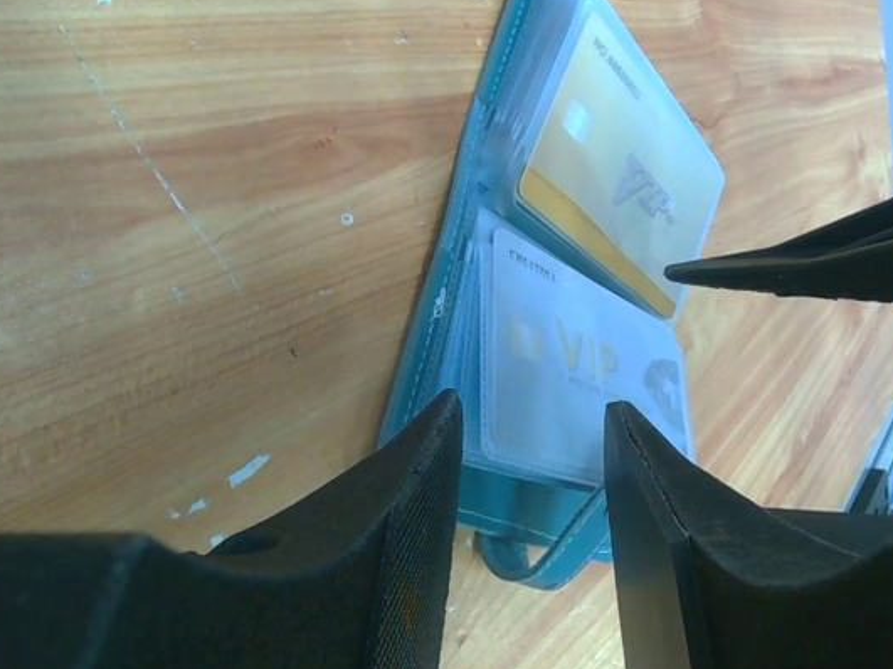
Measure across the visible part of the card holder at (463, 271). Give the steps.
Real size ≈ 14.9 cm
Edge pixels: (499, 576), (645, 53)
Size in pixels = √((645 − 499)² + (576 − 53)²) = 543 px
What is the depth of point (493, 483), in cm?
17.5
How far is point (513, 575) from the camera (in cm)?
18.1
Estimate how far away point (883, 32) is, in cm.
56.0
